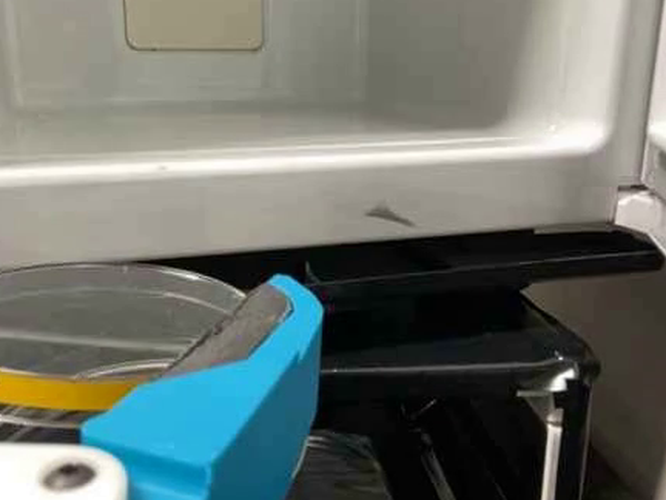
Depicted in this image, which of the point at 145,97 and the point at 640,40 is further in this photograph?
the point at 145,97

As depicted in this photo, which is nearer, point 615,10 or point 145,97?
point 615,10

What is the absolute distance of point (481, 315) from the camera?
0.976 feet

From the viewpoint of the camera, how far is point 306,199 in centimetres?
25.6

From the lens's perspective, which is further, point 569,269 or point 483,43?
point 483,43

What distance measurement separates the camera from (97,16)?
46.1 centimetres

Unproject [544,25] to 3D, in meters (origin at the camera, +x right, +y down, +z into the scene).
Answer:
(0.094, -0.101, 0.317)

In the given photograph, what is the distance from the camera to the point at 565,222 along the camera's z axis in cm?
28.8

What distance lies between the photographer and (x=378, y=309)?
29.6 centimetres

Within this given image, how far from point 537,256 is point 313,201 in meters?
0.095

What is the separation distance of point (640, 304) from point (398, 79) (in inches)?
8.31

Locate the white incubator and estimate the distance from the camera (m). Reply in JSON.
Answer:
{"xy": [301, 210], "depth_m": 0.257}

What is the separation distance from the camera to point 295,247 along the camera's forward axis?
261 mm

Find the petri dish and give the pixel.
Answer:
(87, 317)

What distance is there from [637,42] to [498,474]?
206 millimetres

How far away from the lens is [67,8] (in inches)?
17.79

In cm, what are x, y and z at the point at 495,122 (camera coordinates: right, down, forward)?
(8.2, -6.4, 35.7)

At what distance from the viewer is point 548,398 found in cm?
26.7

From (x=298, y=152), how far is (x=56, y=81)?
0.277 meters
